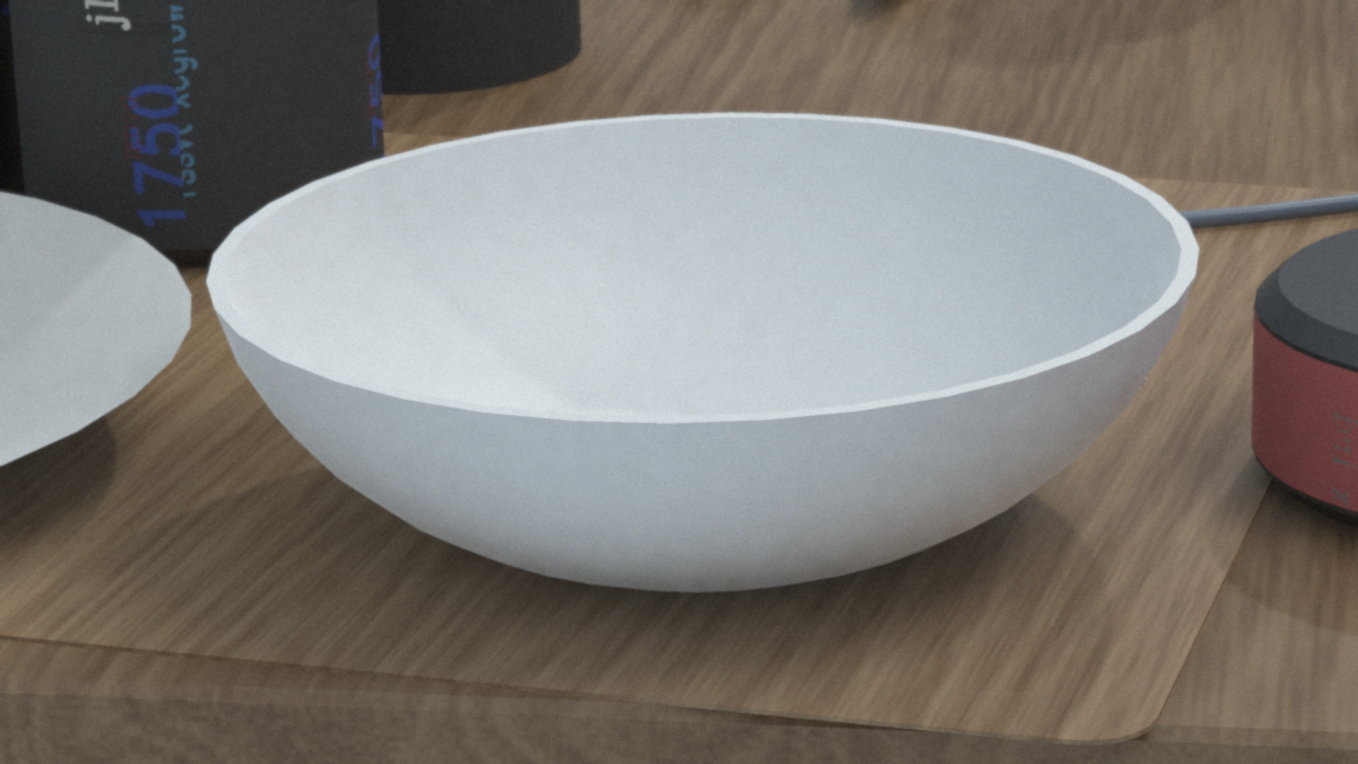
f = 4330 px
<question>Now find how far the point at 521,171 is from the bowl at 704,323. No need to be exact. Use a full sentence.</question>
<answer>The bowl at 704,323 and the point at 521,171 sit about 0.04 m from each other.</answer>
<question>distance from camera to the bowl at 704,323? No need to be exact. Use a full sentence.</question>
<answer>Seen from the camera, the bowl at 704,323 lies at a depth of 0.81 m.</answer>
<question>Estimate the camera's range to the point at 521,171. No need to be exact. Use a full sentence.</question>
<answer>Seen from the camera, the point at 521,171 lies at a depth of 0.81 m.</answer>
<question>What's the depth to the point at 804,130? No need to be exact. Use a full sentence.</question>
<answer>The range from the camera to the point at 804,130 is 0.82 m.</answer>
